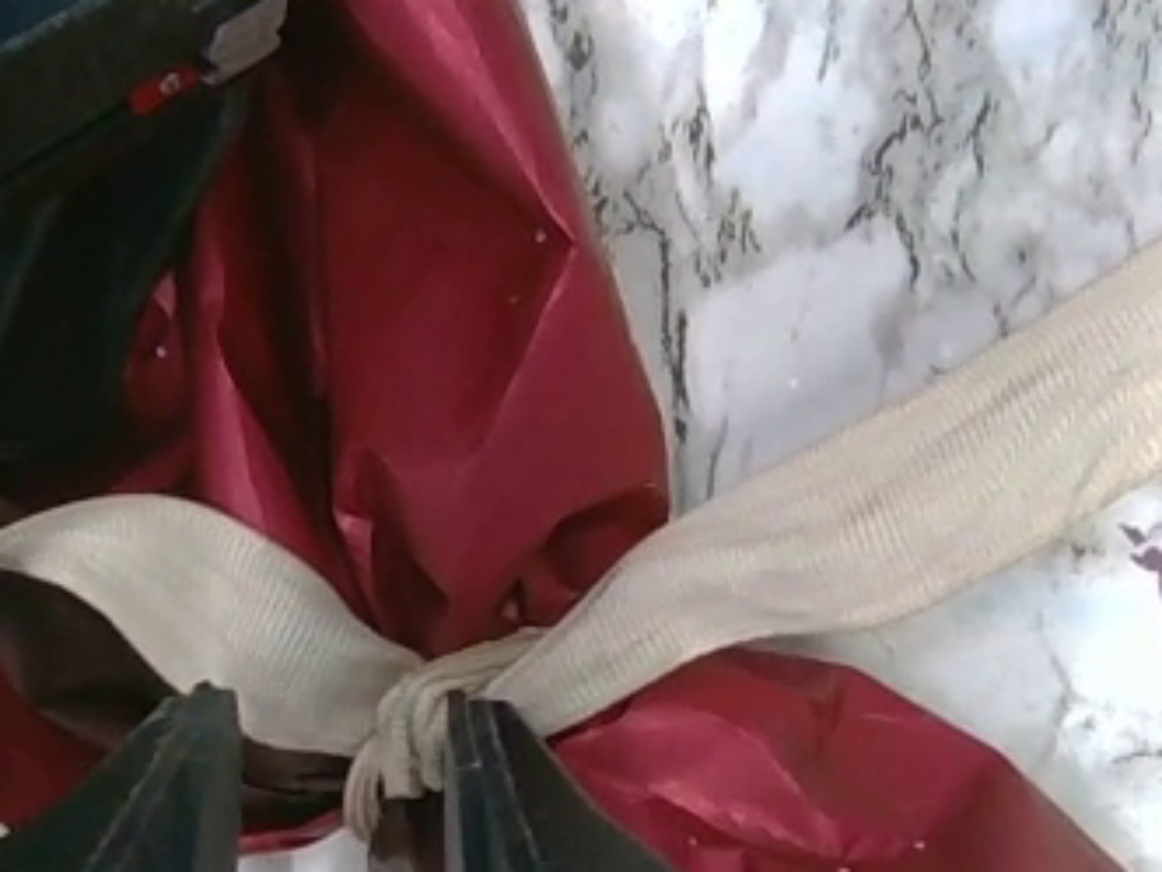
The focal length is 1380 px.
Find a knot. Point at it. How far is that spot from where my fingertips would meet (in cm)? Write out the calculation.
Where the fingertips would meet: pixel (341, 734), depth ~ 14.9 cm
Knot: pixel (404, 754), depth ~ 15.4 cm
Ahead = object depth - fingertip depth = 15.4 - 14.9 = 0.5 cm
Right of the fingertips ~ 0.7 cm
Down from the fingertips ~ 0.3 cm
Straight-line distance = sqrt(ahead**2 + right**2 + down**2) = sqrt(0.5**2 + 0.7**2 + 0.3**2) = 0.9 cm
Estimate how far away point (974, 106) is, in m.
0.176
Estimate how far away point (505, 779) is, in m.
0.116
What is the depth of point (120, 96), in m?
0.109
